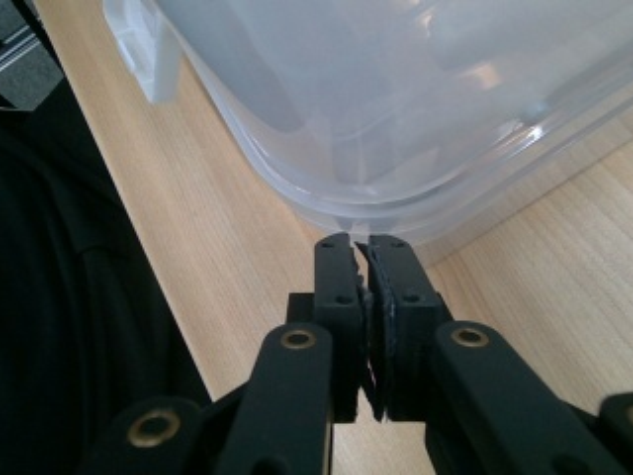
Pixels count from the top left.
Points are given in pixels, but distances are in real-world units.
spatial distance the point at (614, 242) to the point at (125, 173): 255 millimetres
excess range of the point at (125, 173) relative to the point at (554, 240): 67 millimetres
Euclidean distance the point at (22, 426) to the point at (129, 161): 154 millimetres
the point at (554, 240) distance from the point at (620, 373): 59 millimetres
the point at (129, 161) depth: 257 millimetres
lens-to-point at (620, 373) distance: 171 millimetres
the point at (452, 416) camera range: 66 millimetres
